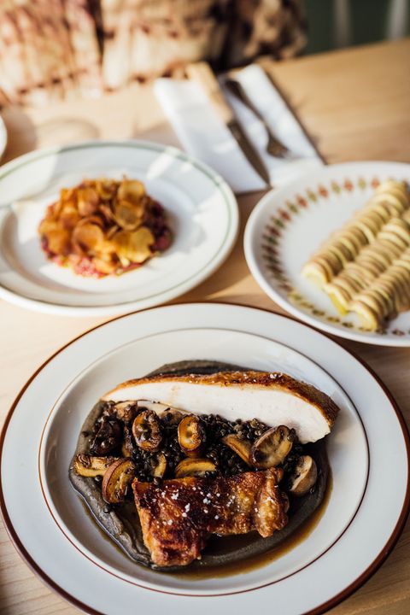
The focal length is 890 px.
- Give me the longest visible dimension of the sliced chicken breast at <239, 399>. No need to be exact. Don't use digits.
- seventeen centimetres
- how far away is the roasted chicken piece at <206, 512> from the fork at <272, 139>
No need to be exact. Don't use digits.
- forty-one centimetres
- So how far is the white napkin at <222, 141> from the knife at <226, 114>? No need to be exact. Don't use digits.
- three centimetres
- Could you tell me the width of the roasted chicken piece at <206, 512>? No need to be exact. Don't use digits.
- five centimetres
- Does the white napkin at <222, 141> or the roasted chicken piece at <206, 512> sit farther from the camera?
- the white napkin
